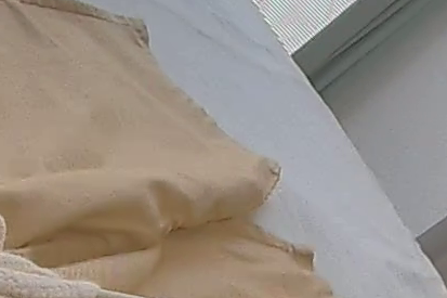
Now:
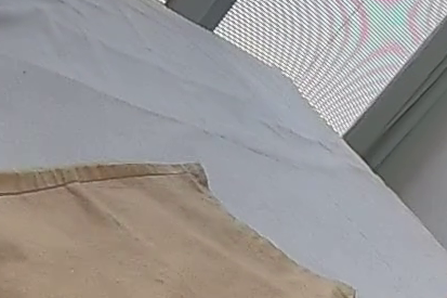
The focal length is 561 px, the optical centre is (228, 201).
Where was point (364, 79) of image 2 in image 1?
[316, 5]
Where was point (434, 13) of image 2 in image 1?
out of view
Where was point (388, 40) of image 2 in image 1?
out of view
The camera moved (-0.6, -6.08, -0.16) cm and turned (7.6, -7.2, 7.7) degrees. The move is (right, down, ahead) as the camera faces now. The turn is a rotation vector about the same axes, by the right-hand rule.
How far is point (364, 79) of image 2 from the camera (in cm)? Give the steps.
In image 1: (316, 5)
Lens distortion: too large to triangulate
Depth ≈ 215.2 cm
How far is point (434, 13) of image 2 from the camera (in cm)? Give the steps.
In image 1: out of view, so can't triangulate
Depth ≈ 209.4 cm
